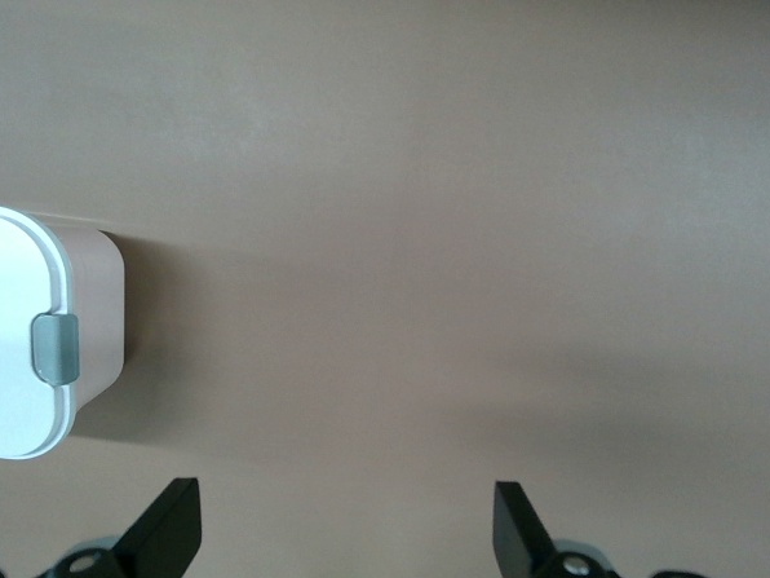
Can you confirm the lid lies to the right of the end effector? No
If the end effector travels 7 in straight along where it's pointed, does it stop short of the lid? Yes
